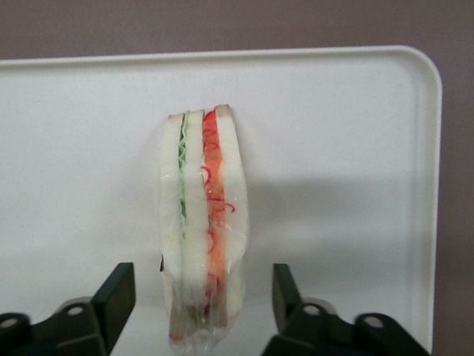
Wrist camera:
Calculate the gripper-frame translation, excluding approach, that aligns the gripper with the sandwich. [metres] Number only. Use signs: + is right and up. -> (-0.001, +0.021)
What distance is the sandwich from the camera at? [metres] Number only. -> 0.175
